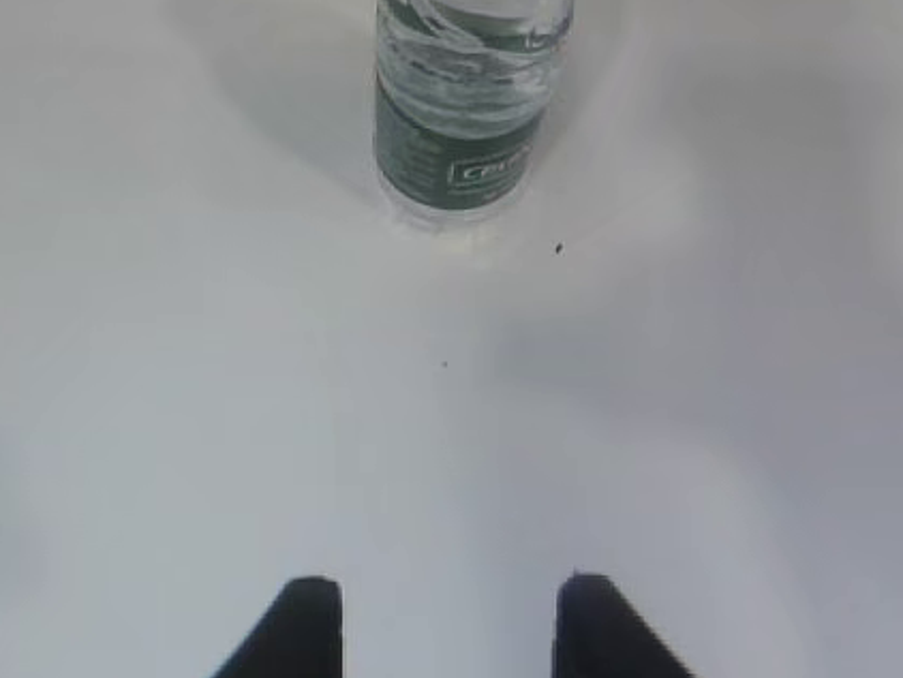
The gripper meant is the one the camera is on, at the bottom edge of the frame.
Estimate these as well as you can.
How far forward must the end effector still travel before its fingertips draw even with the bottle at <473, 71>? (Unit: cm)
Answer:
22.2 cm from the fingertips.
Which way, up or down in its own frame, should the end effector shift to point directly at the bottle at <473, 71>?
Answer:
You'd move up.
